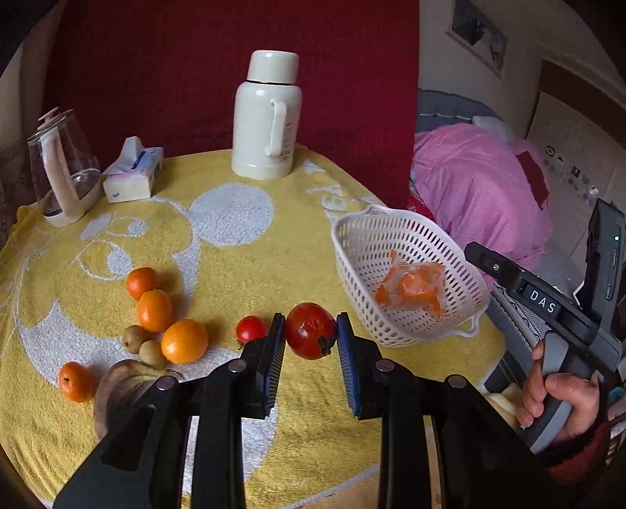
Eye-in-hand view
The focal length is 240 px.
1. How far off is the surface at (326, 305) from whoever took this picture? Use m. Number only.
0.257
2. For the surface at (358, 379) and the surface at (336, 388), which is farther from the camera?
surface at (336, 388)
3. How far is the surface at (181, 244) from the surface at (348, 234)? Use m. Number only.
0.211
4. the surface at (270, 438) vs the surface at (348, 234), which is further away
surface at (348, 234)
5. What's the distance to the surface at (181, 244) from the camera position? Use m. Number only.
0.282
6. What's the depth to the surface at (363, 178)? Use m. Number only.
1.080
